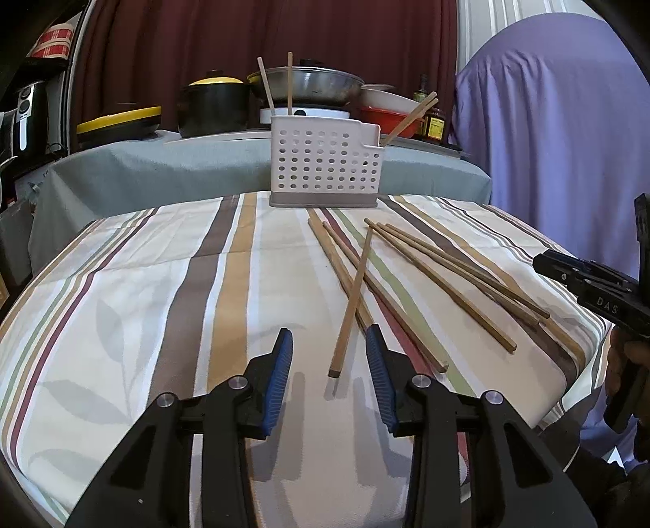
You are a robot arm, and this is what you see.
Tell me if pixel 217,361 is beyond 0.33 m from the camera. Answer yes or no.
no
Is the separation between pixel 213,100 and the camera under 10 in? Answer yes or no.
no
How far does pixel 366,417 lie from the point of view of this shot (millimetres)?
Roughly 114 mm.
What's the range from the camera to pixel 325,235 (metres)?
0.298 m.
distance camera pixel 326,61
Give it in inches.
Pixel 326,61 sits about 30.1 in away.
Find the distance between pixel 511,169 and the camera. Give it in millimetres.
619 mm, roughly.
